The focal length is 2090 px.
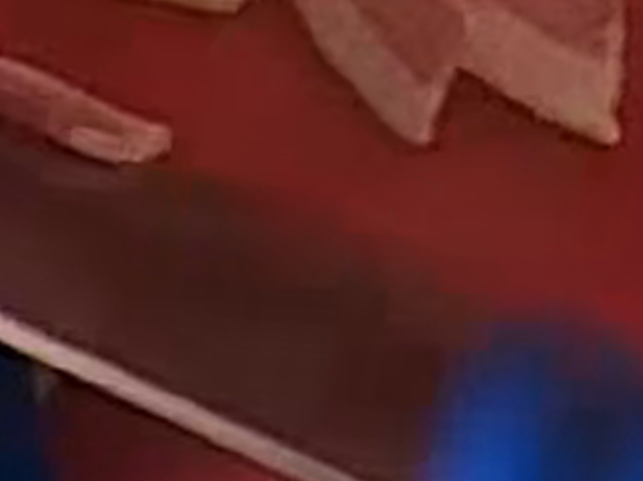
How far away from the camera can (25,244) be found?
0.356 metres

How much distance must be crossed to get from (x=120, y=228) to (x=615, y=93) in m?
0.086

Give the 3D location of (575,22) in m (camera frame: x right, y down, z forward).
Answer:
(0.041, -0.036, 0.349)

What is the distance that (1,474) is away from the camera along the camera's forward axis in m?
0.299

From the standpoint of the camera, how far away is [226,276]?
0.359 metres

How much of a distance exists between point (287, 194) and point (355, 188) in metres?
0.012

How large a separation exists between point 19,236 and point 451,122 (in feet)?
0.248

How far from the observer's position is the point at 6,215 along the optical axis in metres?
0.356

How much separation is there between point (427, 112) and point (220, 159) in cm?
3.6

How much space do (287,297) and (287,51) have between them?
0.138ft

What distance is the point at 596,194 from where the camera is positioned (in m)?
0.356

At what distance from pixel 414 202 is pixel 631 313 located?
4.0 cm

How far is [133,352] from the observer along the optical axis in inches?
14.16

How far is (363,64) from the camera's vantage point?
1.144ft

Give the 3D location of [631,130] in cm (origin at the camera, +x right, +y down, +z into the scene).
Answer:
(5.1, -1.8, 35.5)

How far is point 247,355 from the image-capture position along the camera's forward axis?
36.1 cm

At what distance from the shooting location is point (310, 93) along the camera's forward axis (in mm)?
355

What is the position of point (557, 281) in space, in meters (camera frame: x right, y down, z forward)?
(0.039, 0.007, 0.358)
